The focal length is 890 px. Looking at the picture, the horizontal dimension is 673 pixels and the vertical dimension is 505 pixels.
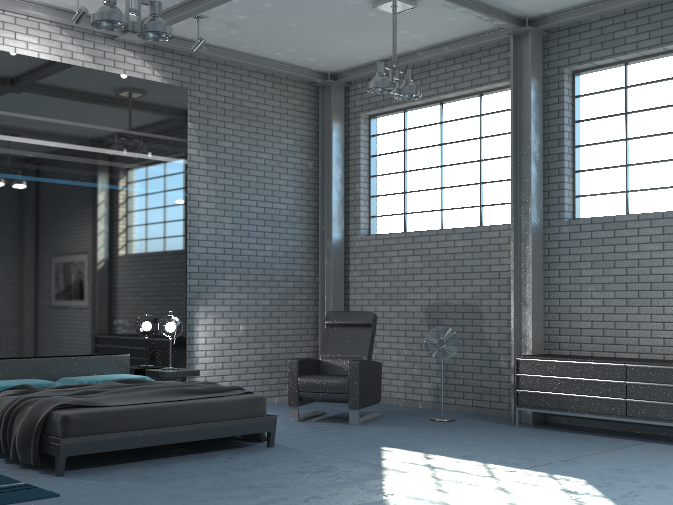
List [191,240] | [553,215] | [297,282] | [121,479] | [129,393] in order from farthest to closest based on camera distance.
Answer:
[297,282] → [191,240] → [553,215] → [129,393] → [121,479]

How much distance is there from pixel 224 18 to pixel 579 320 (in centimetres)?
457

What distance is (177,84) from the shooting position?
9662mm

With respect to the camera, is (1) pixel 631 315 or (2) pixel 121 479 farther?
(1) pixel 631 315

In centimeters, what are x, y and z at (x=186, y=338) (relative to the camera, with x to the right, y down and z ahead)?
(-161, 92, 941)

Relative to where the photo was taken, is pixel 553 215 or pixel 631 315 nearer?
pixel 631 315

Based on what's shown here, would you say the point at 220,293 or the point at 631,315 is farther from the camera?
the point at 220,293

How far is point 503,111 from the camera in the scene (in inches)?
379

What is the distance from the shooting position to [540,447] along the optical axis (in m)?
7.27

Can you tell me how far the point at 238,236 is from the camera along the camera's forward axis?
10.2m

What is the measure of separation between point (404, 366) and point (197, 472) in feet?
14.9

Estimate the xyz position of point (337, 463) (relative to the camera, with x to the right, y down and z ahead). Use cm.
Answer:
(1, 155, 646)

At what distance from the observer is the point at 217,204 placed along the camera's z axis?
32.7 ft

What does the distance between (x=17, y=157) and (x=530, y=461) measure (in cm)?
529

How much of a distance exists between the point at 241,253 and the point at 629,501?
584 cm

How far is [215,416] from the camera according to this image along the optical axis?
6799 millimetres

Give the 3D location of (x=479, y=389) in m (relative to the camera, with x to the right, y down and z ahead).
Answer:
(1.52, 1.46, 9.46)

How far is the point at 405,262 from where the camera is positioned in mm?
10297

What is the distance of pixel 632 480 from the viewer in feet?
19.4

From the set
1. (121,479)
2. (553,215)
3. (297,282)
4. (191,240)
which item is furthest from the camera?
(297,282)

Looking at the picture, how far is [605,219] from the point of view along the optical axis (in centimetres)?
852

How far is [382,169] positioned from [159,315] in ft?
11.1

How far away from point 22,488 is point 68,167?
155 inches
